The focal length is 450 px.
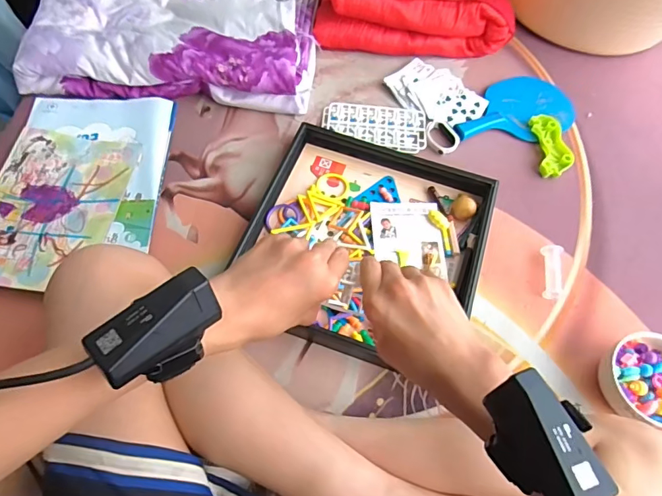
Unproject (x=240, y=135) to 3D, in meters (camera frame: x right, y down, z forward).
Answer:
(-0.140, -0.173, 0.692)

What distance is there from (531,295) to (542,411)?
0.387 m

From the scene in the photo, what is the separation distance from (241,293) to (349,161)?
1.322 feet

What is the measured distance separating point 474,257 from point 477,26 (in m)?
0.407

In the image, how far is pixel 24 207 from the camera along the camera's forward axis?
23.04 inches

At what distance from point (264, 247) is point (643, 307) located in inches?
21.19

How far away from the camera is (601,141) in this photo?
72.2 centimetres

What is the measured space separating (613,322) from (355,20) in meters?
0.591

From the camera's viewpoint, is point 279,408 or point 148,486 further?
point 279,408

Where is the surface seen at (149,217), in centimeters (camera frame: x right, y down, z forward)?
(-24.4, -4.0, 60.4)

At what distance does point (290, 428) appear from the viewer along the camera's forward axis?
0.413 metres

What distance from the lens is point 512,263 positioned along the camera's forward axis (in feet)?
2.029

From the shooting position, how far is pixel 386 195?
0.642 metres

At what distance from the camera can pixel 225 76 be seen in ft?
2.186

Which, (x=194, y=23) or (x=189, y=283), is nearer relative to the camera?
(x=189, y=283)

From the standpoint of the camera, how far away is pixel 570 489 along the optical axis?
0.729 ft

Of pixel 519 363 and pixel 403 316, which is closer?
pixel 403 316

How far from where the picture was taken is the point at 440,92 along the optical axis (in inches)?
28.91

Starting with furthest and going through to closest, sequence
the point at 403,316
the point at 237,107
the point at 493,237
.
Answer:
1. the point at 237,107
2. the point at 493,237
3. the point at 403,316

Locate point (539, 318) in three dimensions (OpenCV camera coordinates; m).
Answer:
(0.269, 0.090, 0.578)

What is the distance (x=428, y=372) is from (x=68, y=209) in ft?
1.712

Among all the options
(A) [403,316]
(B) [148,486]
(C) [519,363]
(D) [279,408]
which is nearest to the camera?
(A) [403,316]

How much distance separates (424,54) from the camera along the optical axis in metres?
0.776
